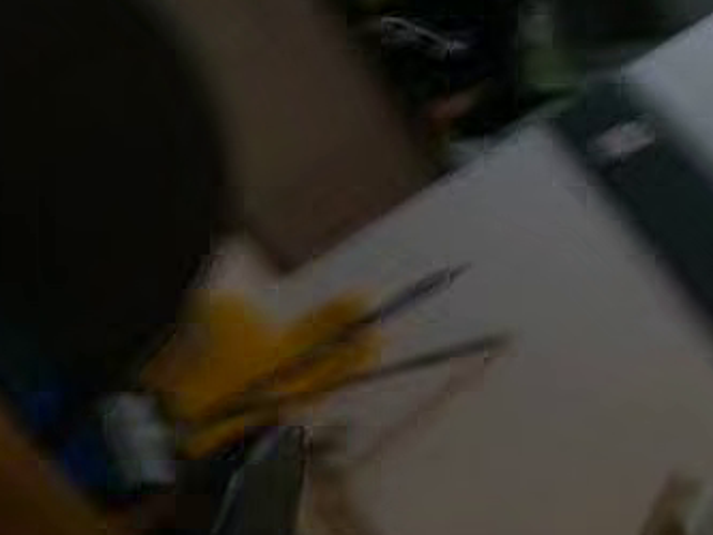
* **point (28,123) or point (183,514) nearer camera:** Point (183,514)
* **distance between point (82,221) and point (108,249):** 2.4 centimeters
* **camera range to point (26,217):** 51.2 centimeters
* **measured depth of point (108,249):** 54.5 centimeters
